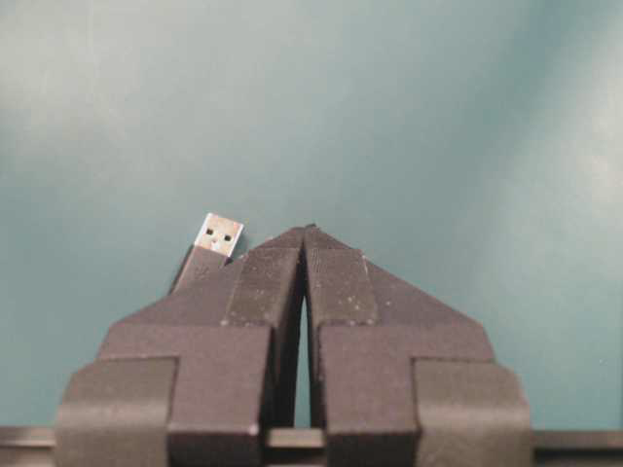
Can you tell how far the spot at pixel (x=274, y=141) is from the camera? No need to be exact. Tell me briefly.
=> Close to 20 centimeters.
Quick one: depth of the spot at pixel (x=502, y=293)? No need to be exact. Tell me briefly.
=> 21 centimeters from the camera.
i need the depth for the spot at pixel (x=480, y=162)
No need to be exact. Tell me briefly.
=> 21 centimeters from the camera.
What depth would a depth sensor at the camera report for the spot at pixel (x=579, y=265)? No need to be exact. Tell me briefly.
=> It's 21 centimeters away.
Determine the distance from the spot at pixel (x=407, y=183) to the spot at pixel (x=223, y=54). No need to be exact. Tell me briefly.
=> Somewhere around 7 centimeters.
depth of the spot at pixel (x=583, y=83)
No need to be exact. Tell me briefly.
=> Somewhere near 22 centimeters.
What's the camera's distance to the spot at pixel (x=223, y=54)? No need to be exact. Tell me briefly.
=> Its depth is about 21 centimeters.
